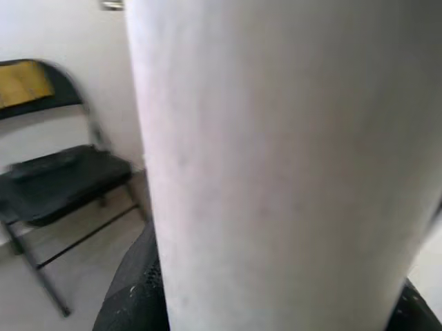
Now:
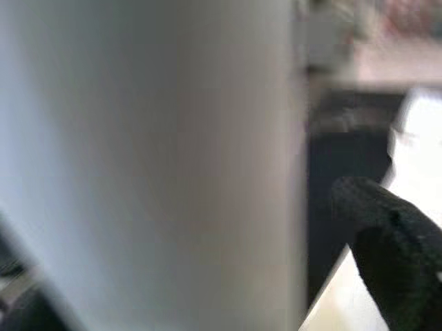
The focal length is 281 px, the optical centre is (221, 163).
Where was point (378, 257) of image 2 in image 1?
on the gripper
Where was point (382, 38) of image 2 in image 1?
out of view
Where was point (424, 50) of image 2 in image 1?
out of view
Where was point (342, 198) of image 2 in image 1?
on the gripper
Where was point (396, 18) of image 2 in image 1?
out of view
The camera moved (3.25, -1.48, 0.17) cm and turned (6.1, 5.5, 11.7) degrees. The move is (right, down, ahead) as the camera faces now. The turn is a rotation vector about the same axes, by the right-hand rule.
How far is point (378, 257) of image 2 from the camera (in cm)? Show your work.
Same point in image 1: it moves with the camera, so can't triangulate
Depth: about 6.8 cm
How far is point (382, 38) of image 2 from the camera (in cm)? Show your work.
Same point in image 1: out of view, so can't triangulate
Depth: about 87.0 cm
